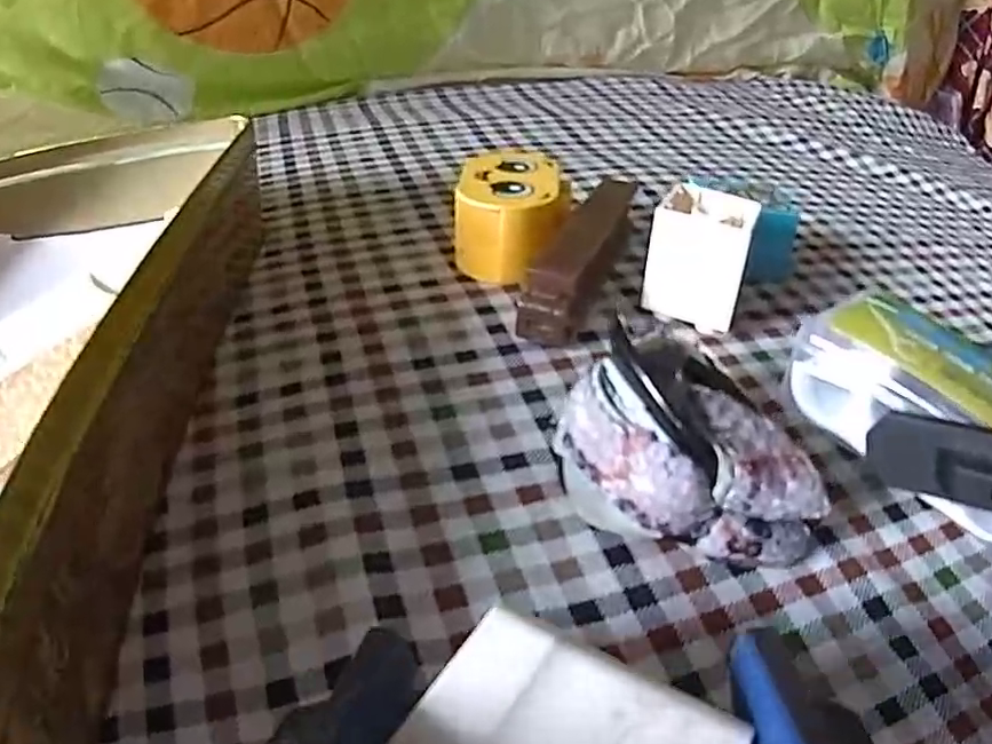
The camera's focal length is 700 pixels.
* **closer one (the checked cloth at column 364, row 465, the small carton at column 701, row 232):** The checked cloth
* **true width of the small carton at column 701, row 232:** 3.2 centimetres
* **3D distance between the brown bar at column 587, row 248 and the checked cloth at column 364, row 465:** 10.5 centimetres
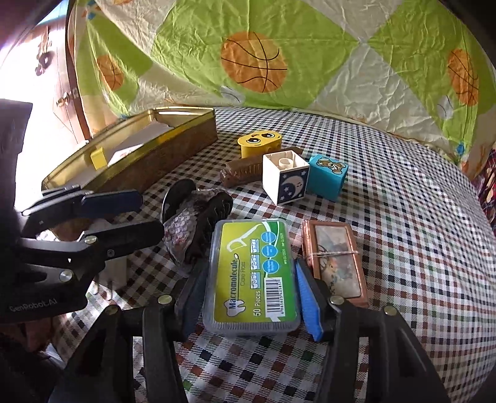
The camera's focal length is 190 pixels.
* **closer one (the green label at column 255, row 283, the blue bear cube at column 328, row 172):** The green label
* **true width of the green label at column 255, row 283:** 4.1 centimetres
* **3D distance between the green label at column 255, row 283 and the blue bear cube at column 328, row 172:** 12.5 centimetres
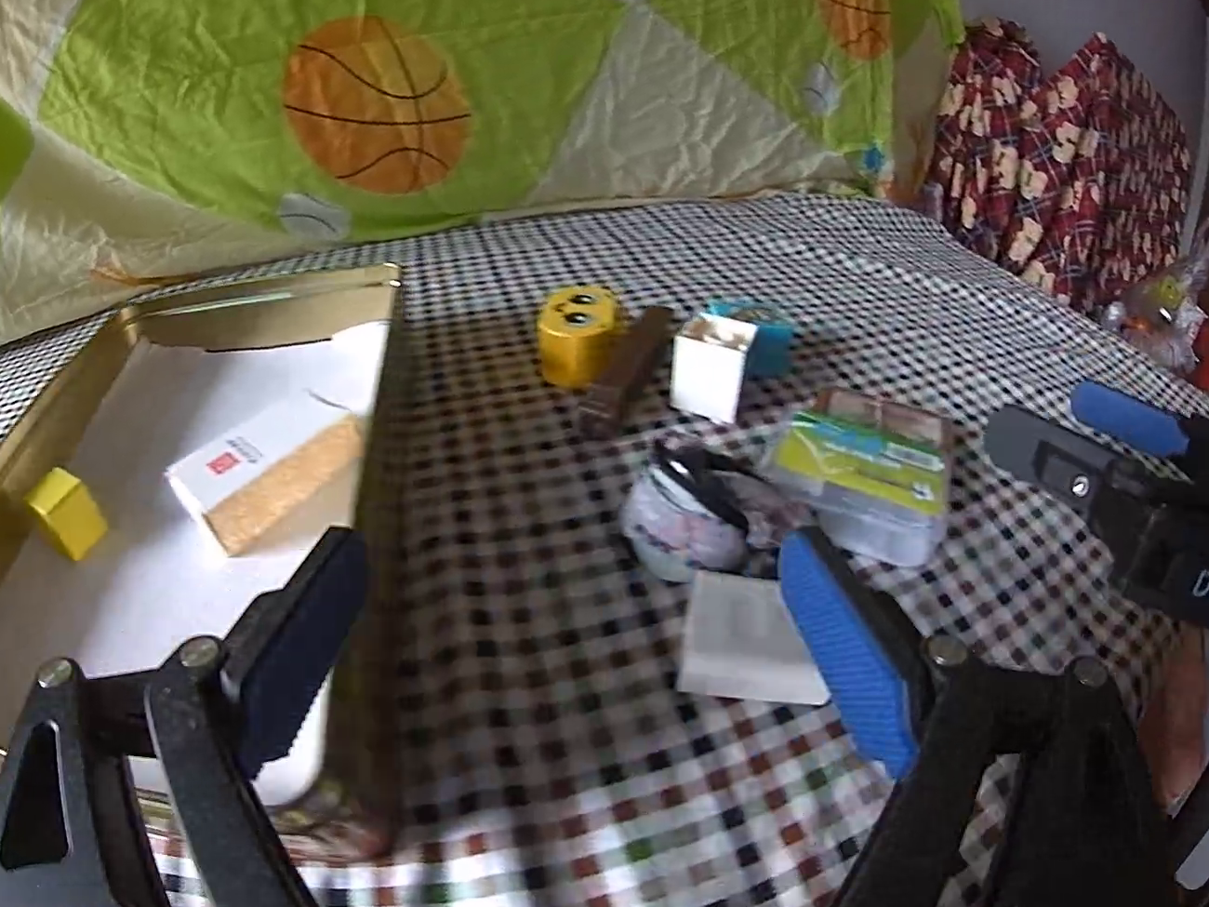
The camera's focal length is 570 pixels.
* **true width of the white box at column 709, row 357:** 3.3 centimetres
